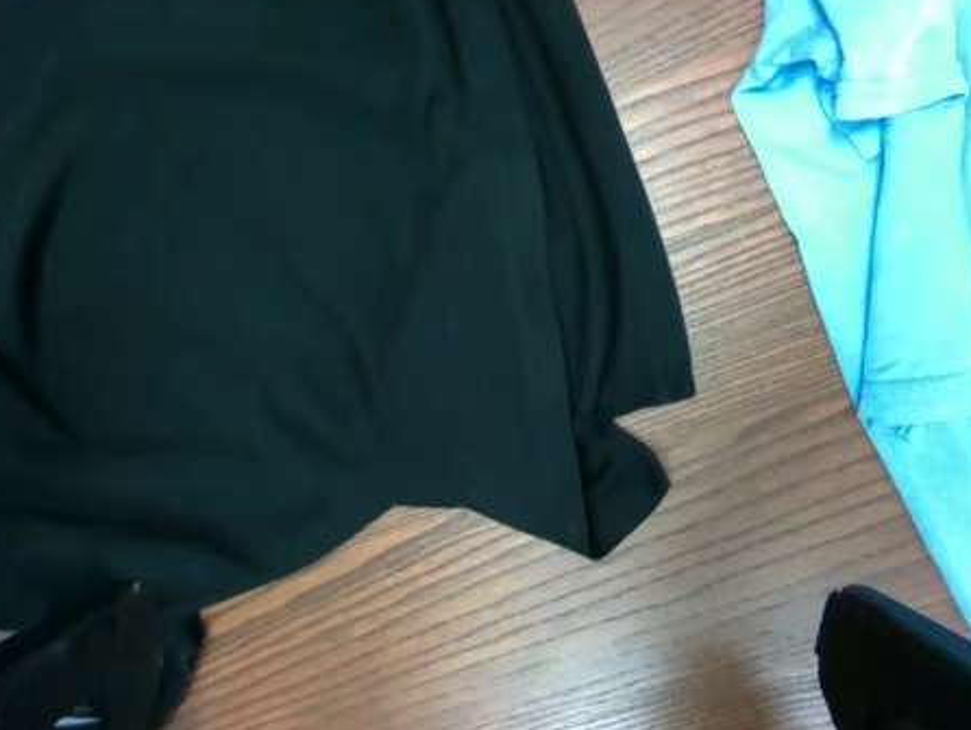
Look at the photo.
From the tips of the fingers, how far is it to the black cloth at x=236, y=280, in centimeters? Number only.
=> 32.9
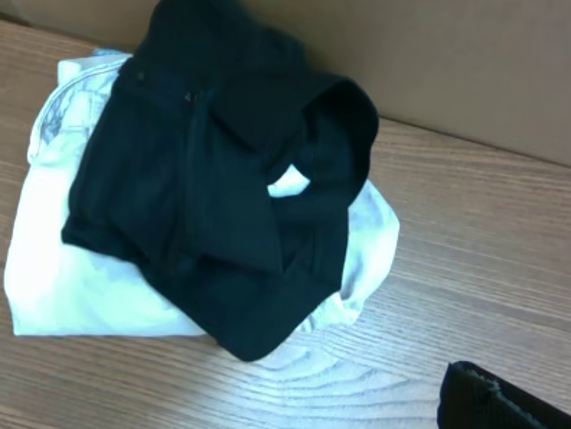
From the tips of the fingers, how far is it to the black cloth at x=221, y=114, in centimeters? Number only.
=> 26.0
